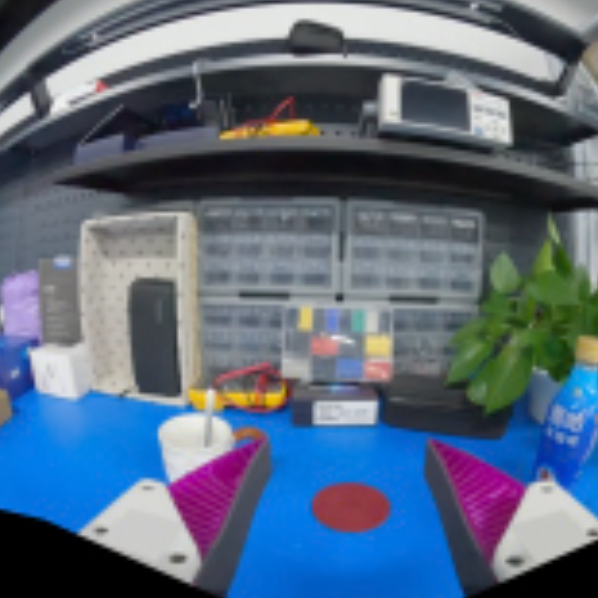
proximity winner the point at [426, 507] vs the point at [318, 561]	point at [318, 561]
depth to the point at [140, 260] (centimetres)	64.2
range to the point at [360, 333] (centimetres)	58.6
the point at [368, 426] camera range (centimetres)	52.4
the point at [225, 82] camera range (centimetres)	60.2
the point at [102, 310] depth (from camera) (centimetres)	64.6
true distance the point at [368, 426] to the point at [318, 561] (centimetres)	29.7
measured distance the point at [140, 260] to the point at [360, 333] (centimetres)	46.4
